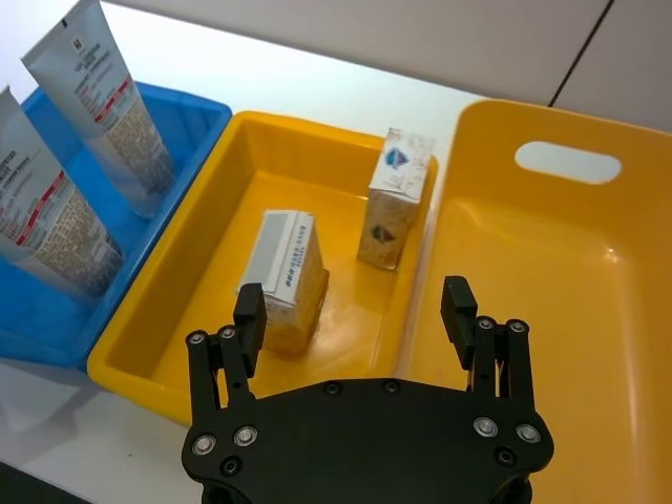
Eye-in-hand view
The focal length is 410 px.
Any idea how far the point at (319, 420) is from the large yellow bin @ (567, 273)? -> Roughly 326mm in a straight line.
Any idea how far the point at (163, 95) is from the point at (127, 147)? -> Roughly 94mm in a straight line.
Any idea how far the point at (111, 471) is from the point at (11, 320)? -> Roughly 145mm in a straight line.
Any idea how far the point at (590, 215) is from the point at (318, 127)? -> Roughly 250mm in a straight line.
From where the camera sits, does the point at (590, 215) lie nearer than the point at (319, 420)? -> no
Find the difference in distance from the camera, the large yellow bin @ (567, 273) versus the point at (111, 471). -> Roughly 87mm farther from the camera.
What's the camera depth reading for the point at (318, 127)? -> Close to 339mm.
